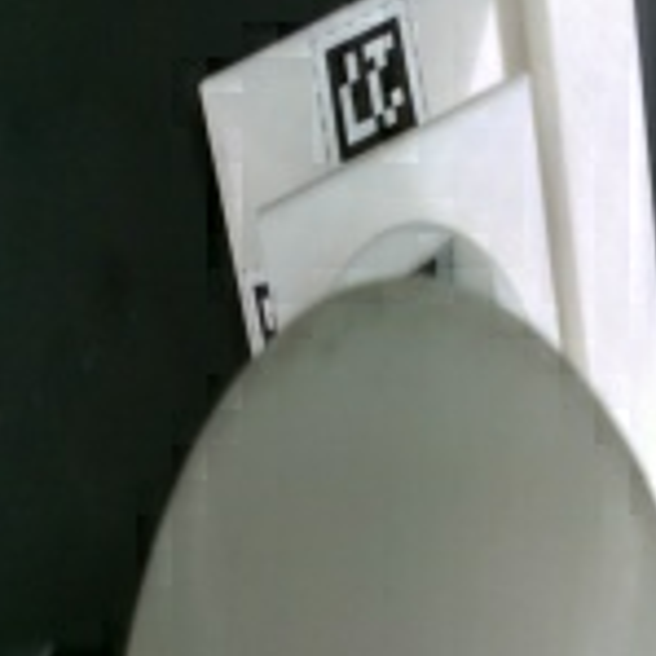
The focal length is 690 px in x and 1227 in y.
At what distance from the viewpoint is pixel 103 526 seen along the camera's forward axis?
212 mm

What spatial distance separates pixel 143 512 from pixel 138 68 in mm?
74

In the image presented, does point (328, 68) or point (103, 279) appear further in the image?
point (103, 279)

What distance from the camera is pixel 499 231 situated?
13.7 centimetres

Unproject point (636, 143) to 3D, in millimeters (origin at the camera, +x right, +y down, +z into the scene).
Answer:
(75, -25, 167)

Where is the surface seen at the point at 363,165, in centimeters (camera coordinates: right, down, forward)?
(0.7, -1.8, 13.6)

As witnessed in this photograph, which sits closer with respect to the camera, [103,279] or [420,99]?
[420,99]

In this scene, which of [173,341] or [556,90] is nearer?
[556,90]

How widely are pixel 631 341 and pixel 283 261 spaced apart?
9.4 centimetres

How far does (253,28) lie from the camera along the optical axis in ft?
0.631

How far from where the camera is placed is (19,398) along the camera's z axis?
206 millimetres

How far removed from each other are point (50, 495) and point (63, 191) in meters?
0.052

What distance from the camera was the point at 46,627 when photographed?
21.7 centimetres

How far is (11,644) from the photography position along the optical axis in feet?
0.711

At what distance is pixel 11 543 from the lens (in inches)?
8.37

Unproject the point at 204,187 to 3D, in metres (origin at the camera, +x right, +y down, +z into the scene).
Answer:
(-0.035, -0.022, 0.198)

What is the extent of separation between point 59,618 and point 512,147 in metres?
0.159

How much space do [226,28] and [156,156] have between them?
0.093ft

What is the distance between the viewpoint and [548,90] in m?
0.171

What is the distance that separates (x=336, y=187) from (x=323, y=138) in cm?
4.3

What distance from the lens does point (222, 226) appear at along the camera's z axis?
200 millimetres
